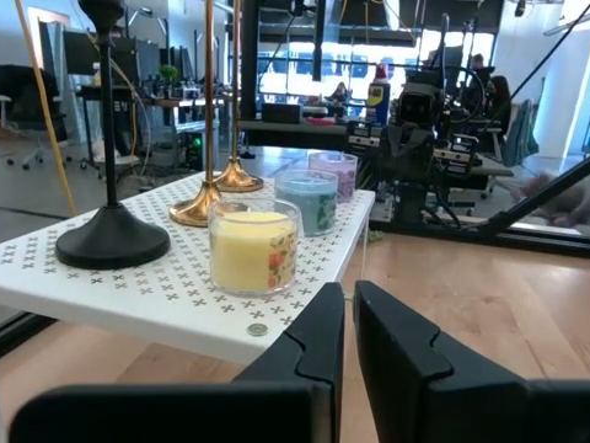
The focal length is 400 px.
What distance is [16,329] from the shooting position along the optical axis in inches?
15.04

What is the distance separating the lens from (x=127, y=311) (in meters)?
0.195

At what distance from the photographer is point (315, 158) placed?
411 mm

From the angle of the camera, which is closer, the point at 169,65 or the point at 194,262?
the point at 194,262

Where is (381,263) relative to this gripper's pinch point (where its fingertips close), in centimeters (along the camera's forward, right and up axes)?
(49.5, 11.9, -4.5)

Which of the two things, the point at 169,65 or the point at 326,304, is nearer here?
the point at 326,304

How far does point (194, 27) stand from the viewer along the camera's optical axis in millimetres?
5286

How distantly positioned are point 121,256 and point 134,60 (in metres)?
4.833

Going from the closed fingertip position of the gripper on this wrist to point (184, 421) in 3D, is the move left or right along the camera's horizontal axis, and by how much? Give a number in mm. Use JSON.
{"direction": "left", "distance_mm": 24}

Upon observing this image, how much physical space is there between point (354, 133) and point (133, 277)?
0.450 meters

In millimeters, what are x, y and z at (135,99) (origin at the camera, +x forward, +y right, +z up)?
(4314, -1701, 1310)

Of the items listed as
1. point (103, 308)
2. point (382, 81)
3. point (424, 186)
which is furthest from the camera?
point (382, 81)

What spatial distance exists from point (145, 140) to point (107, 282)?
4826 millimetres

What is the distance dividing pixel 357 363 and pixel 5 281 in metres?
0.288

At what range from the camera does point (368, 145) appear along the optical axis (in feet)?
1.962

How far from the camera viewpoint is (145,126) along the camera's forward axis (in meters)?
4.654

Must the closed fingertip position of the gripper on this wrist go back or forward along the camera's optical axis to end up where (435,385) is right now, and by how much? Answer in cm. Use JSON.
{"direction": "back", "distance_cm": 5.3}

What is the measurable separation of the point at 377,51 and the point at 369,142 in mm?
2208

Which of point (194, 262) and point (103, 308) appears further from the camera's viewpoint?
point (194, 262)

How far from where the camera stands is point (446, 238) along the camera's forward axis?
0.718 metres

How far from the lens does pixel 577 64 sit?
11.240 ft

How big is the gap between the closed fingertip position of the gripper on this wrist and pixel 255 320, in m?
0.095

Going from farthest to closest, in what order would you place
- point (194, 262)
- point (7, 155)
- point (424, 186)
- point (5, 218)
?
point (7, 155), point (5, 218), point (424, 186), point (194, 262)

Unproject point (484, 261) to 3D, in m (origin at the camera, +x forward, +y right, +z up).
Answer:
(0.630, 0.307, -0.065)

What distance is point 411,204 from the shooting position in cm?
73.8

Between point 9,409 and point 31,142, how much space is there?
5.681 meters

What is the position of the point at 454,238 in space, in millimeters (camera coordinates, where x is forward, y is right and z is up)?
(715, 291, -30)
